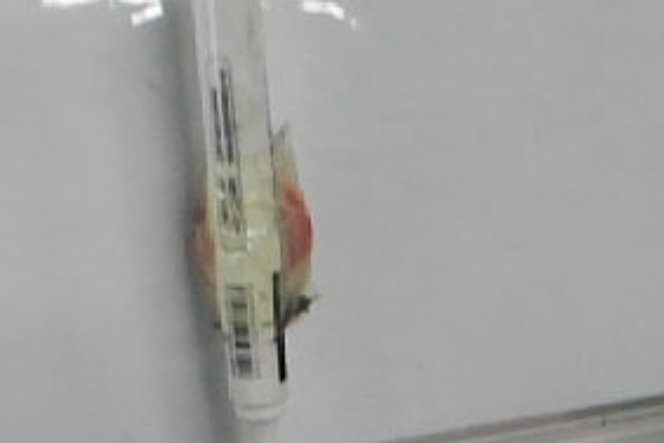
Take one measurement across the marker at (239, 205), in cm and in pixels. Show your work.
Real size ≈ 1.7 cm
Opposite edges: (207, 209), (280, 202)
Size in the image = sqrt((280 - 207)^2 + (209 - 202)^2) = 73 px
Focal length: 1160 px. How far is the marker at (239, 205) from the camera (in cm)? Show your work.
Depth = focal length * real size / size in the image = 1160 * 1.7 / 73 = 27.0 cm
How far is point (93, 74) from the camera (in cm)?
27.3
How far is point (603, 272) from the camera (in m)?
0.311
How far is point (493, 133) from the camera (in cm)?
29.5
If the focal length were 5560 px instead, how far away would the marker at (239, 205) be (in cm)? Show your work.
Depth = focal length * real size / size in the image = 5560 * 1.7 / 73 = 129.5 cm
